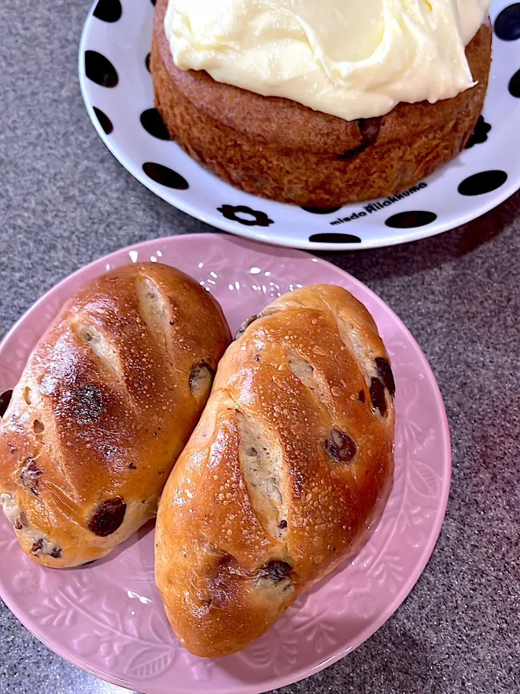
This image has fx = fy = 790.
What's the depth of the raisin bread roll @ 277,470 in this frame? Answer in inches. roughly 10.5 in
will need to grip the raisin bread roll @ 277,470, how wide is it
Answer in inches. roughly 2.7 in
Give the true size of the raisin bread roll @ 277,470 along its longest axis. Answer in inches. roughly 5.2 in
